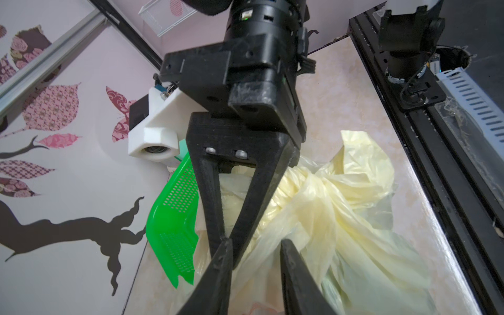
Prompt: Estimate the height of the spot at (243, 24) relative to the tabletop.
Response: 33.9 centimetres.

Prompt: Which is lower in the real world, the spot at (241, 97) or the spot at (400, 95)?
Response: The spot at (400, 95).

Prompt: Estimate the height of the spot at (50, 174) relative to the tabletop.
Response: 27.3 centimetres.

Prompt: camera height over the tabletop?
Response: 37.5 centimetres.

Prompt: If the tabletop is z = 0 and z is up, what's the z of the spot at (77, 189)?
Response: 20.9 centimetres.

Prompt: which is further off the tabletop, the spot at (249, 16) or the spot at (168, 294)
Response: The spot at (249, 16).

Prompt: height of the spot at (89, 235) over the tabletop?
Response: 13.5 centimetres.

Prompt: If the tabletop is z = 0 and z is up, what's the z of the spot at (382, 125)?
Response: 0.0 centimetres.

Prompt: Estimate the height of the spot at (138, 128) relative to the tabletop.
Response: 32.7 centimetres.

